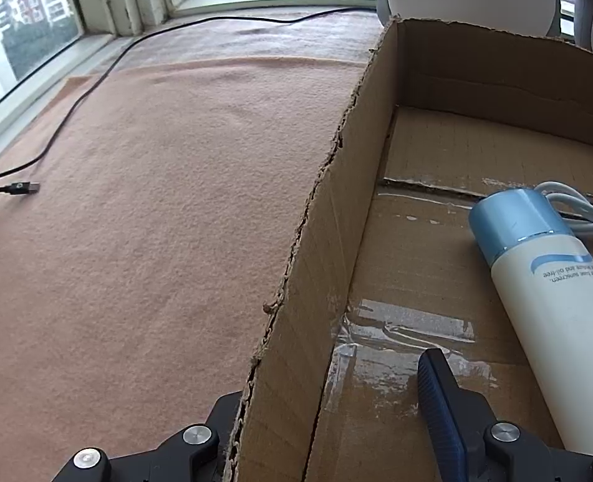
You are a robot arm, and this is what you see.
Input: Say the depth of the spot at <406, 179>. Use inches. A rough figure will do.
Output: 7 inches
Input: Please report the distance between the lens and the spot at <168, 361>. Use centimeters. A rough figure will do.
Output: 14 centimeters
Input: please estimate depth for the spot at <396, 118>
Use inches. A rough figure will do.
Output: 9 inches
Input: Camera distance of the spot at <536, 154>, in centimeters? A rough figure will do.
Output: 19 centimeters
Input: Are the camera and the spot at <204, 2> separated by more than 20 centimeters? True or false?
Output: True
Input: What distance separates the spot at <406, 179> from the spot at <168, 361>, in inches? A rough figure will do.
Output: 5 inches
